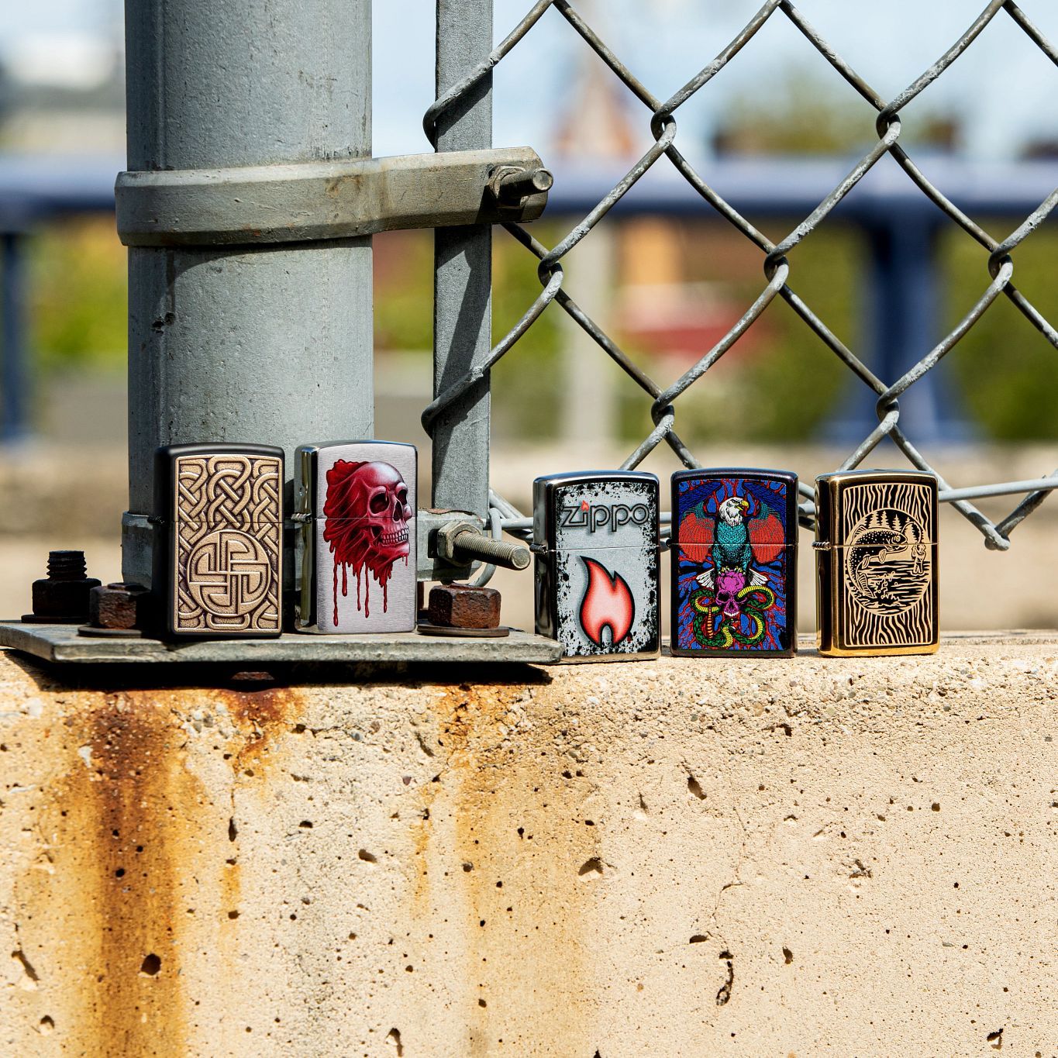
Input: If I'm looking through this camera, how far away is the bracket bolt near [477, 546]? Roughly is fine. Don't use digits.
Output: sixty-nine centimetres
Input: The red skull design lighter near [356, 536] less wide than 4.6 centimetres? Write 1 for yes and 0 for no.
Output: 1
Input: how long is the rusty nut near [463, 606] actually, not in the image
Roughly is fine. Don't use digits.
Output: two centimetres
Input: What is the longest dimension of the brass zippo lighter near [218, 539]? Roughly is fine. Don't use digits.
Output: six centimetres
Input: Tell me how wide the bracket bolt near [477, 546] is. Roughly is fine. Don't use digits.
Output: one centimetre
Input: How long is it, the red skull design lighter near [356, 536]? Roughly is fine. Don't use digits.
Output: six centimetres
